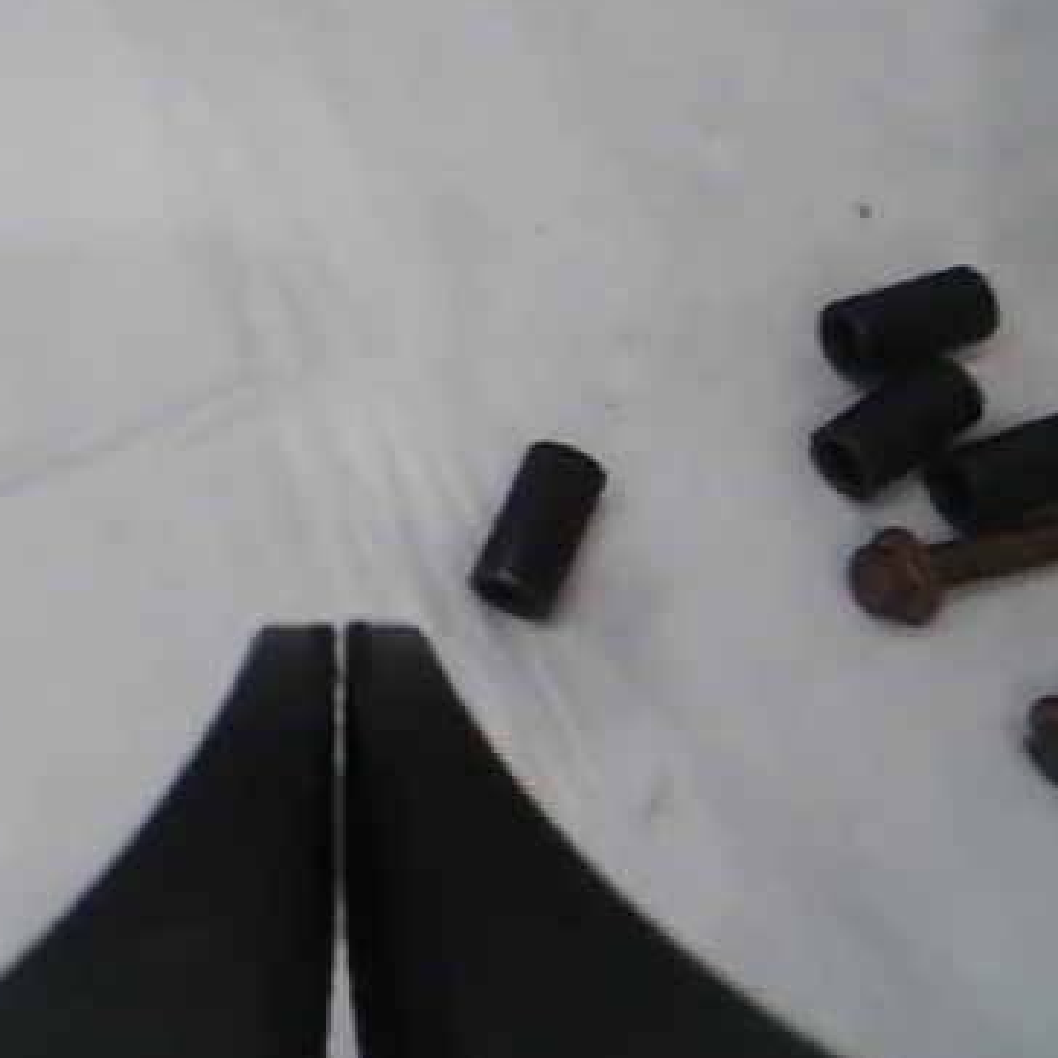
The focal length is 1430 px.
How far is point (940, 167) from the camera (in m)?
0.347
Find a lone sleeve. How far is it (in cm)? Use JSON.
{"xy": [536, 530], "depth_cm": 28.4}
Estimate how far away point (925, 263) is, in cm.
33.5
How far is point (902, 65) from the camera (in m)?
0.360
